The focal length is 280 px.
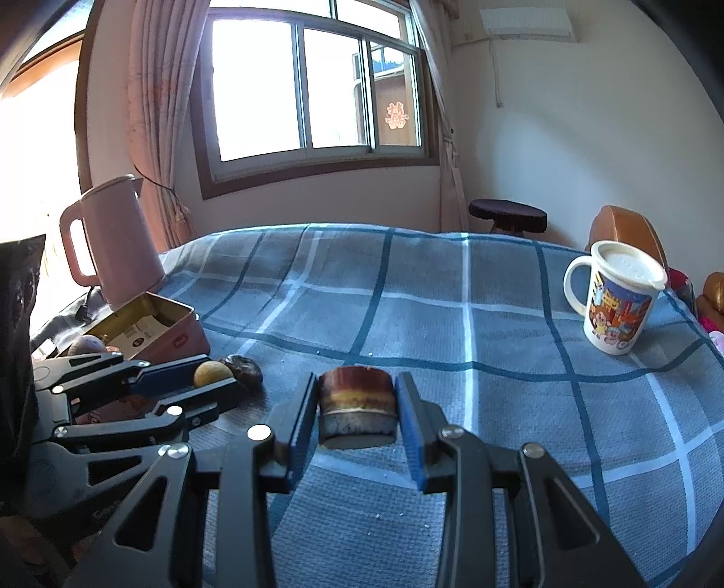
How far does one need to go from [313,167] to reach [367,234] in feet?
3.97

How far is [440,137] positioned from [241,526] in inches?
100.17

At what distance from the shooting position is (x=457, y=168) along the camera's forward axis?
6.741 ft

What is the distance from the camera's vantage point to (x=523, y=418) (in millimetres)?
164

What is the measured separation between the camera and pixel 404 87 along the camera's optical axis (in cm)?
168.8

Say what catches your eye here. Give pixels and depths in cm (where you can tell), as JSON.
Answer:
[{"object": "dark stool", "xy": [506, 212], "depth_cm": 161.7}, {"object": "pink kettle", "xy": [113, 244]}, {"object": "printed white mug", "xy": [617, 294]}]

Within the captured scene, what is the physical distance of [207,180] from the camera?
39.45 inches

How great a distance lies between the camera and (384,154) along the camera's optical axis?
1.72m

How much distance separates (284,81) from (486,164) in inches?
71.30

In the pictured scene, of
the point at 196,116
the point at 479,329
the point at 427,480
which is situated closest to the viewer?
the point at 427,480

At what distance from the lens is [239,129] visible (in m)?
1.07

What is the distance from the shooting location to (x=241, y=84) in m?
0.95

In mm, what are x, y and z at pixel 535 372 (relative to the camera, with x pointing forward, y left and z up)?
(201, -160, -55)

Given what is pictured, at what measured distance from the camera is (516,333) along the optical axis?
0.25m

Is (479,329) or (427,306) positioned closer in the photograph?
(479,329)

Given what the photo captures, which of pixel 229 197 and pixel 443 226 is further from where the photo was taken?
pixel 443 226

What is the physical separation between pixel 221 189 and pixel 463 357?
1.24 metres

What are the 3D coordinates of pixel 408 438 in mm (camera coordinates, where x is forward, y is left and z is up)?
(85, -18, -43)
